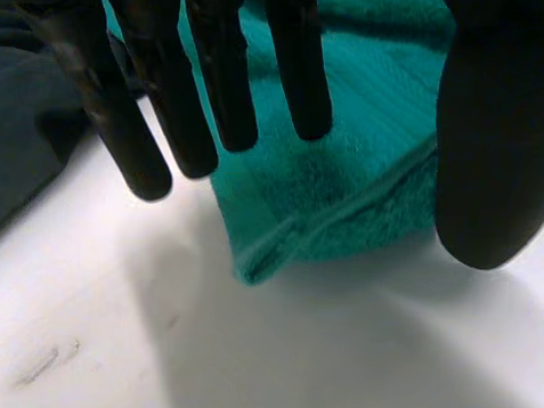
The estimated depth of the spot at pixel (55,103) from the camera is 26.9 cm.
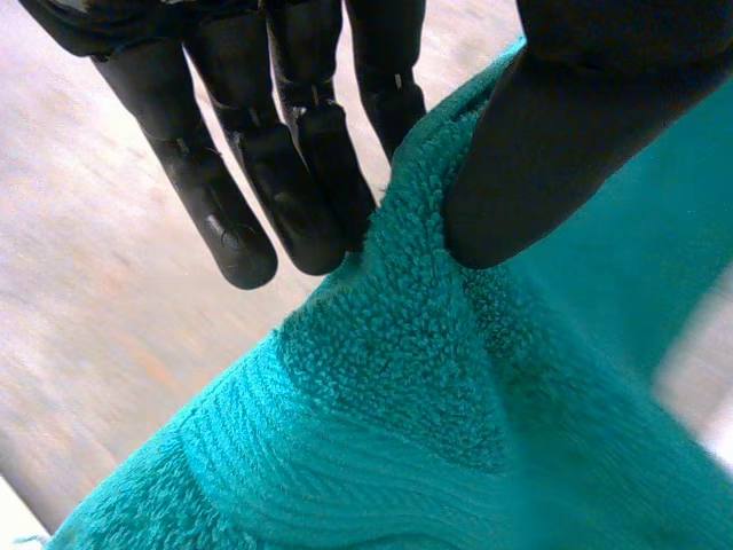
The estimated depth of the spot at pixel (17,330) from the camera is 63.1 cm.
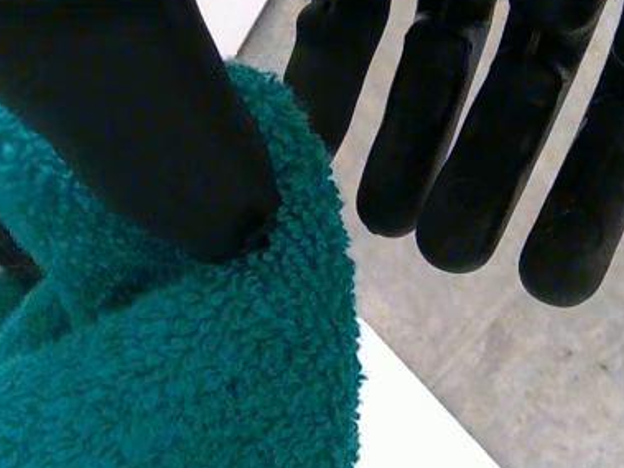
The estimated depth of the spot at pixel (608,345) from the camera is 66.2 cm.
